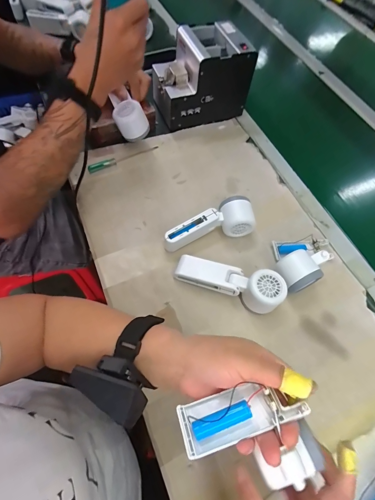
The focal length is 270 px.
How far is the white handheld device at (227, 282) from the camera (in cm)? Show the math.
Opposite edges: (181, 256), (284, 300)
Physical size ≈ 17.4 cm
Apparent size = √((284 - 181)² + (300 - 256)²) = 112 px
Depth = focal length × physical size / apparent size = 270 × 17.4 / 112 = 41.9 cm
